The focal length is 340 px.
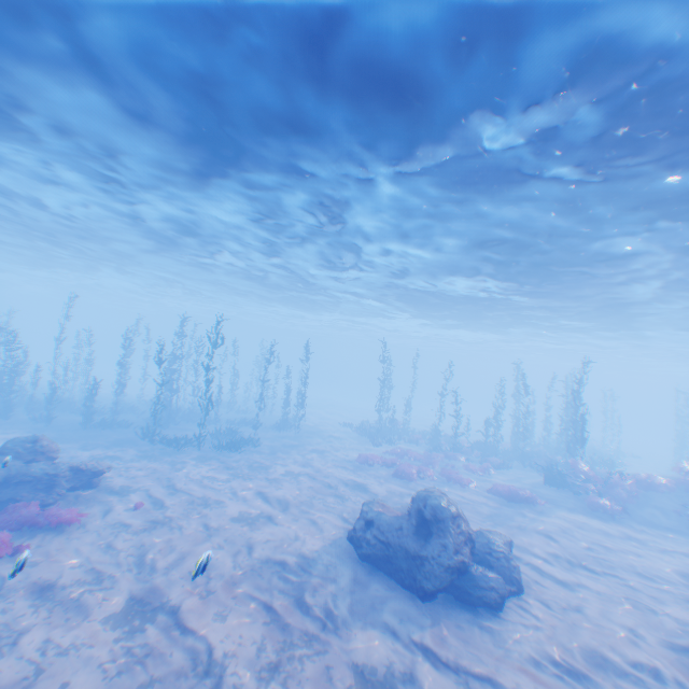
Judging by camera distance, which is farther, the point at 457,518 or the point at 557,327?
the point at 557,327

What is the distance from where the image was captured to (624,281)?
19609 mm

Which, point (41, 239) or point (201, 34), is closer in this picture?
point (201, 34)

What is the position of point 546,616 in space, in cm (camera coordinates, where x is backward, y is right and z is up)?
(-922, 540, -727)

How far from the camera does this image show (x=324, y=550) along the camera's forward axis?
439 inches

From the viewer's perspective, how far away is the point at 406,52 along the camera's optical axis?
7.25 m

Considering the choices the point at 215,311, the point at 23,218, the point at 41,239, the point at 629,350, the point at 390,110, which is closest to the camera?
the point at 390,110

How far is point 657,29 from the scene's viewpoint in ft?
20.4

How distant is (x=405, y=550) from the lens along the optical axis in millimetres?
10172

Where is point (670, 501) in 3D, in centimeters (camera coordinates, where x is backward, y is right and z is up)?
(-1830, 1730, -832)

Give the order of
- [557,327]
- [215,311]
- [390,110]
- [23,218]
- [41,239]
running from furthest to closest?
[215,311] > [557,327] > [41,239] > [23,218] > [390,110]

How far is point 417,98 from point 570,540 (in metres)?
16.6

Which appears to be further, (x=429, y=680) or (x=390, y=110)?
(x=390, y=110)

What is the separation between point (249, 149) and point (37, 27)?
208 inches

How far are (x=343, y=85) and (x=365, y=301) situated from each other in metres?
27.4

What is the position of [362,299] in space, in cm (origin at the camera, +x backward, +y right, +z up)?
(-3466, 179, 449)

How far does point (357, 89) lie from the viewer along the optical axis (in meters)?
8.40

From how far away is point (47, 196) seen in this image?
1775 cm

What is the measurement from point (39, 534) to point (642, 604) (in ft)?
58.2

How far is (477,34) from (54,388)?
26359mm

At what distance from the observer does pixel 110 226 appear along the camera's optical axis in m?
21.4

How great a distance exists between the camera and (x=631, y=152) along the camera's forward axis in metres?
9.34

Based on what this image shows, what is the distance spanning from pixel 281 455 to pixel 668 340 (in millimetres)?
41058
